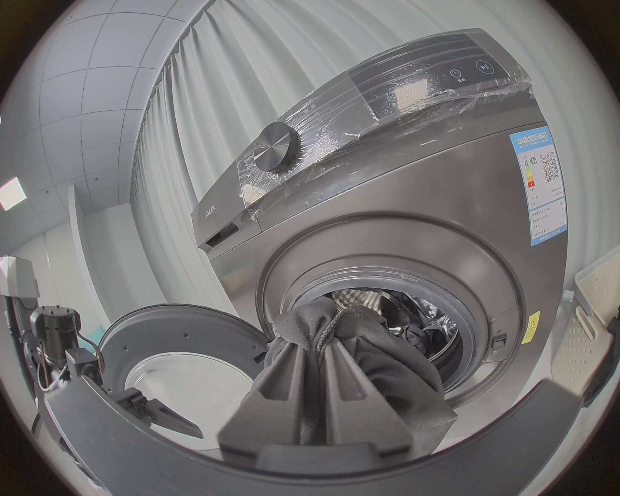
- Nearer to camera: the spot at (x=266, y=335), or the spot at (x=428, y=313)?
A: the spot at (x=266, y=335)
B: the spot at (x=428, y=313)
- A
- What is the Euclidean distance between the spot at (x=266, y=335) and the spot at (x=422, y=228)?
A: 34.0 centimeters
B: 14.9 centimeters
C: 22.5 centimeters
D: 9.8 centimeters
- A
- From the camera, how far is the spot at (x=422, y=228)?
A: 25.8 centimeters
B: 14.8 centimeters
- B
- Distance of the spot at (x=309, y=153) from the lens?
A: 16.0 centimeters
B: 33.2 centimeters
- A
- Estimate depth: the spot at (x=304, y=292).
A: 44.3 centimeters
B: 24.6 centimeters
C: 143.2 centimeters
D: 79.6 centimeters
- B
